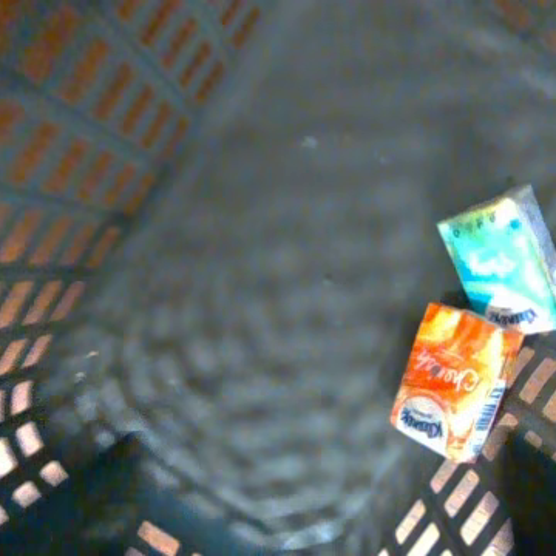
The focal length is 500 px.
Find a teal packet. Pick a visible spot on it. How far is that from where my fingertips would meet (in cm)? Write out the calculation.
Where the fingertips would meet: pixel (316, 456), depth ≈ 9.5 cm
Teal packet: pixel (498, 238), depth ≈ 26.7 cm
Ahead = object depth - fingertip depth = 26.7 - 9.5 = 17.2 cm
Right of the fingertips ≈ 9.5 cm
Down from the fingertips ≈ -5.5 cm
Distance = √(ahead² + right² + down²) = √(17.2² + 9.5² + (-5.5)²) = 20.4 cm
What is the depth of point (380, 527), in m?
0.31
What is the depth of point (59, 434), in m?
0.30
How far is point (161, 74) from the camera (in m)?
0.23
